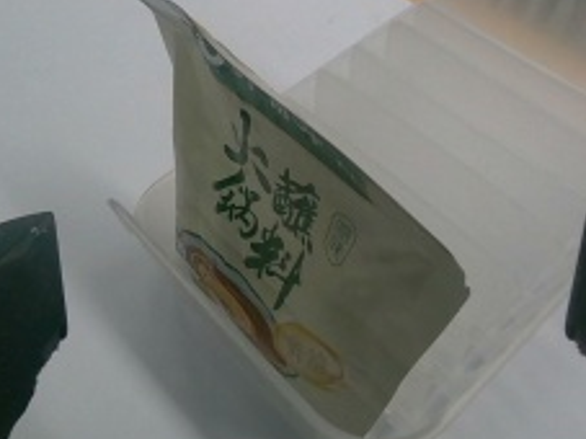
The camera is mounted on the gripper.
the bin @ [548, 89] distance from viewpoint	0.257 metres
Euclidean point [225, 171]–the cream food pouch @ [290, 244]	0.034 metres
